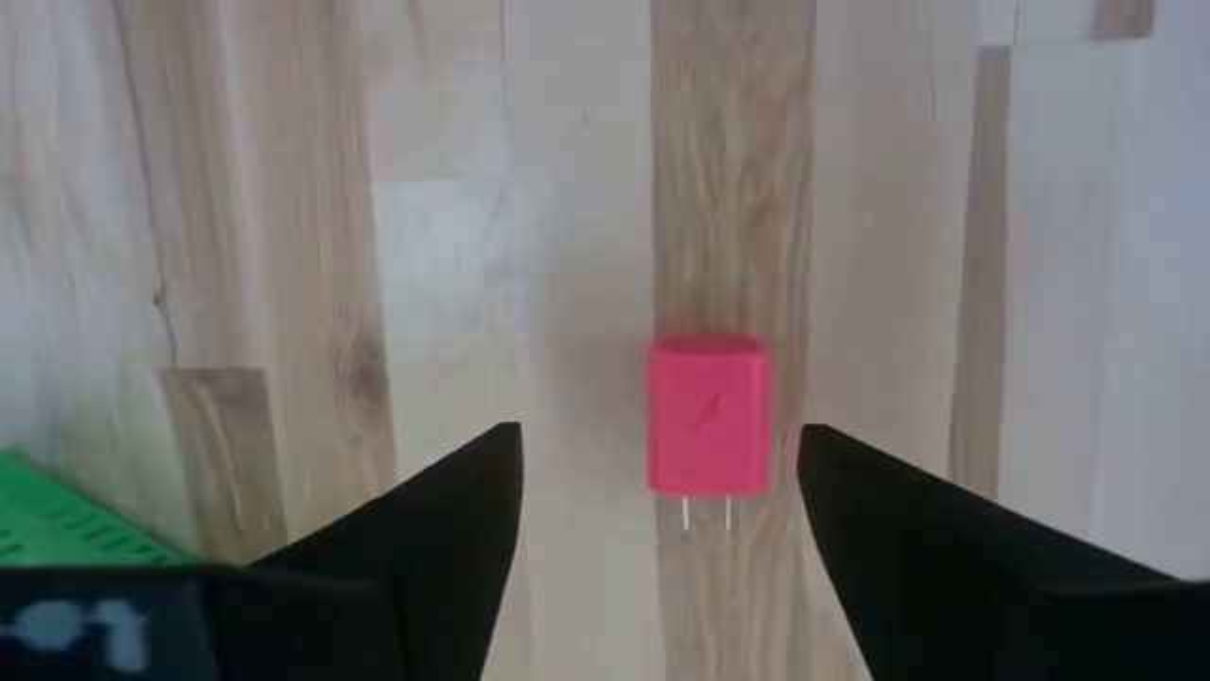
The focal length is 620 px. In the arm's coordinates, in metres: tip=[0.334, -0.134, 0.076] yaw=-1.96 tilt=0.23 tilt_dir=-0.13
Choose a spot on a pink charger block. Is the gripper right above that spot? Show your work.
Pink charger block: pixel (711, 367)
Where the gripper would land: (661, 398)
Offset right in the picture ≈ 0.013 m
Offset up in the picture ≈ 0.008 m
Picture right, in the arm's axes = (cos(yaw), sin(yaw)) = (cos(-1.96), sin(-1.96)) = (-0.379, -0.925)
Picture up, in the arm's axes = (-sin(yaw), cos(yaw)) = (0.925, -0.379)
Move = offset right × picture right + offset up × picture up = 0.013 × (-0.379, -0.925) + 0.008 × (0.925, -0.379) = (0.002, -0.015) m
New position = tip + move = (0.334, -0.134) + (0.002, -0.015) = (0.336, -0.149) m
Distance to move = √(0.002² + (-0.015)²) = 0.015 m
Lined up (within 0.02 m)? 0.015 < 0.02, so yes
